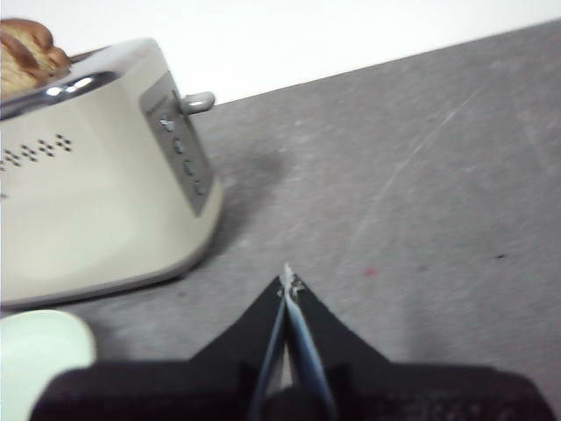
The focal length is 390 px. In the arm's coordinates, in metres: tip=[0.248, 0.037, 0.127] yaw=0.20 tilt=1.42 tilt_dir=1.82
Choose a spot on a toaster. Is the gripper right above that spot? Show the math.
Toaster: pixel (111, 190)
Spot straight below the gripper: below the picture
Error right in the picture ≈ -0.136 m
Error up in the picture ≈ 0.155 m
Picture right, in the arm's axes = (cos(yaw), sin(yaw)) = (cos(0.20), sin(0.20)) = (0.980, 0.199)
Picture up, in the arm's axes = (-sin(yaw), cos(yaw)) = (-0.199, 0.980)
Move = error right × picture right + error up × picture up = -0.136 × (0.980, 0.199) + 0.155 × (-0.199, 0.980) = (-0.164, 0.125) m
Target = tip + move = (0.248, 0.037) + (-0.164, 0.125) = (0.084, 0.162) m
Distance to move = √((-0.164)² + 0.125²) = 0.206 m
Lined up (within 0.02 m)? 0.206 ≥ 0.02, so no
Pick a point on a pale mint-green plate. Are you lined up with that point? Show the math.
Pale mint-green plate: pixel (46, 342)
Spot straight below the gripper: below the picture
Error right in the picture ≈ -0.224 m
Error up in the picture ≈ 0.115 m
Picture right, in the arm's axes = (cos(yaw), sin(yaw)) = (cos(0.20), sin(0.20)) = (0.980, 0.199)
Picture up, in the arm's axes = (-sin(yaw), cos(yaw)) = (-0.199, 0.980)
Move = error right × picture right + error up × picture up = -0.224 × (0.980, 0.199) + 0.115 × (-0.199, 0.980) = (-0.242, 0.068) m
Target = tip + move = (0.248, 0.037) + (-0.242, 0.068) = (0.006, 0.105) m
Distance to move = √((-0.242)² + 0.068²) = 0.251 m
Lined up (within 0.02 m)? 0.251 ≥ 0.02, so no
